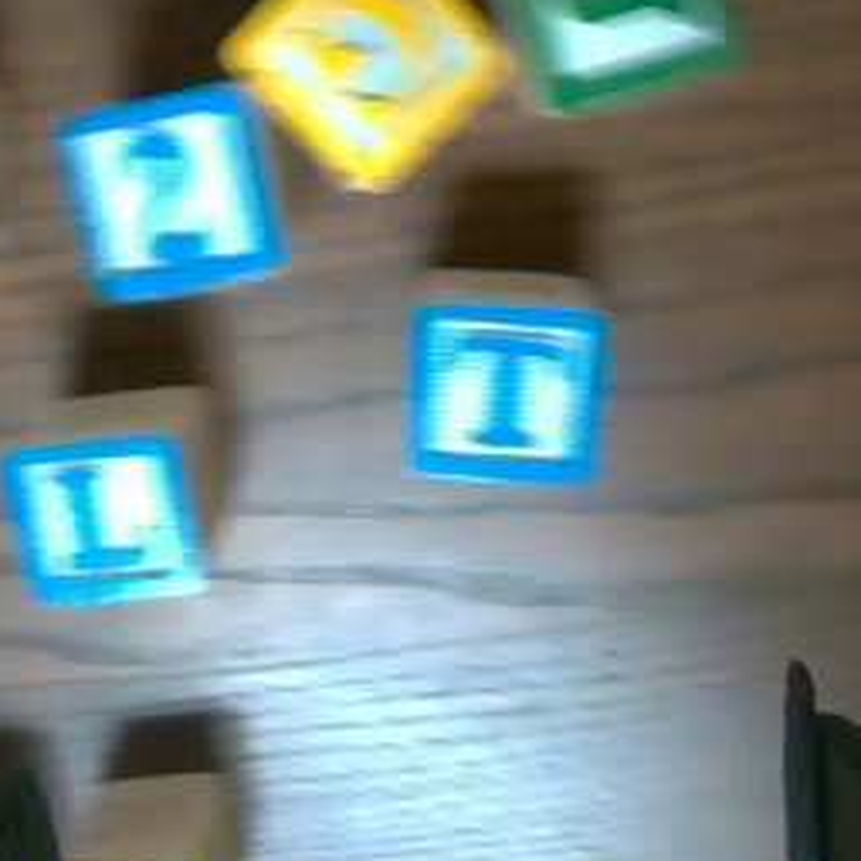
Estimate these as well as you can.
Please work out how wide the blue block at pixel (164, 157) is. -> 32mm
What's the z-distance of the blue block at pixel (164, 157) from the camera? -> 172mm
